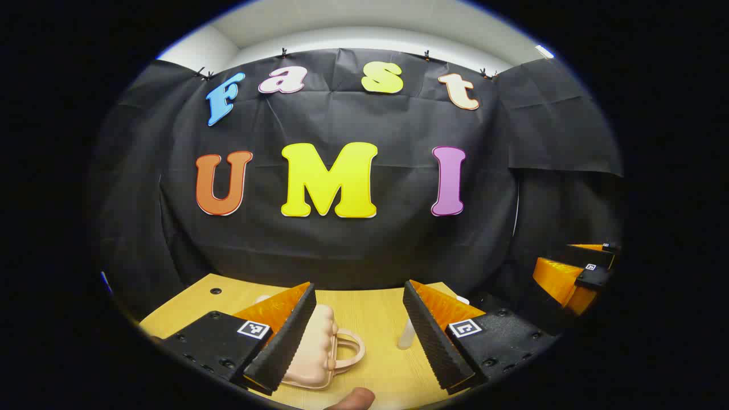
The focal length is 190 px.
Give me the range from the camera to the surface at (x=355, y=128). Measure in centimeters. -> Approximately 60.1 centimeters.
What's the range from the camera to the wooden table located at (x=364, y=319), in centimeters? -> Approximately 47.9 centimeters.
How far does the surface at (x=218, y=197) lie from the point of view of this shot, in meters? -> Approximately 0.562 meters.
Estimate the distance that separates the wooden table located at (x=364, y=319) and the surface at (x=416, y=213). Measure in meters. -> Approximately 0.454 meters.
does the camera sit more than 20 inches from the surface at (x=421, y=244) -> Yep.
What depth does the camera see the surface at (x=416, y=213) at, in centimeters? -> Approximately 63.3 centimeters.
